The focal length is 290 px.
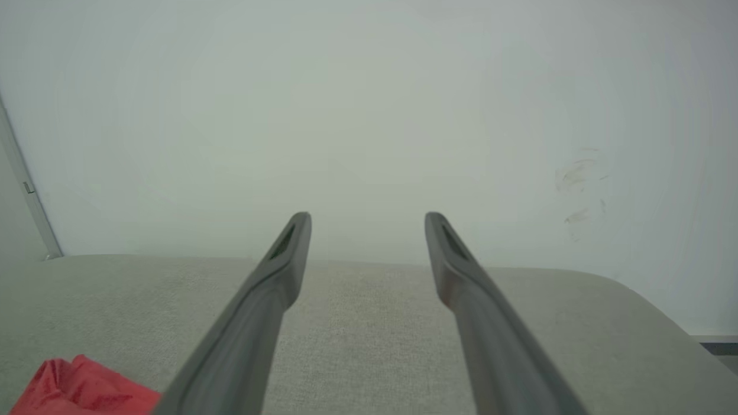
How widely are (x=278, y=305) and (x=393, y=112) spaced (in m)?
0.57

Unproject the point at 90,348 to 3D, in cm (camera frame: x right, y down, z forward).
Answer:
(-32.0, 16.3, 31.3)

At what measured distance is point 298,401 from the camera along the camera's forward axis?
25.4 centimetres

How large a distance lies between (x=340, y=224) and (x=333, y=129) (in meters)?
0.22

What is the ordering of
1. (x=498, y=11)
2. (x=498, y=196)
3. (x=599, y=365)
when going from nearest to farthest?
(x=599, y=365), (x=498, y=11), (x=498, y=196)

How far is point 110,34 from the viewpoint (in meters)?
0.62

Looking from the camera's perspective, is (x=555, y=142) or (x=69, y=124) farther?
(x=69, y=124)

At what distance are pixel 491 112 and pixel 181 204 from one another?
0.77 m

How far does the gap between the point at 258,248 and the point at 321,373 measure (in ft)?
1.70

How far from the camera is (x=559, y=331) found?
0.34 m

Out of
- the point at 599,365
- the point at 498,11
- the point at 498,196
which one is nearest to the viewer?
the point at 599,365

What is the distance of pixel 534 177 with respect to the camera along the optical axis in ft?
1.98

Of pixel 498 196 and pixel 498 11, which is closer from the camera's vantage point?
pixel 498 11

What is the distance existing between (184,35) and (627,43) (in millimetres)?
882

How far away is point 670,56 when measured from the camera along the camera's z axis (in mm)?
505

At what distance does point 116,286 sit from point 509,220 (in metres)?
0.74

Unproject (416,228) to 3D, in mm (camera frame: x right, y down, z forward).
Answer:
(106, 47, 667)

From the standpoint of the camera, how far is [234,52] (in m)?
0.60

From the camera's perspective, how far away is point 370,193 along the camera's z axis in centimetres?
65.6

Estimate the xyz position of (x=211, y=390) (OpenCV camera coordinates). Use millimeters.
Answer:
(-30, 34, 53)

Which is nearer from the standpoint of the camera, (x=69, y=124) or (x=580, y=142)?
(x=580, y=142)

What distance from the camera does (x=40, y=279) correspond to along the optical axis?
472 mm

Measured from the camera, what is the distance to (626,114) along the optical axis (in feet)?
1.79
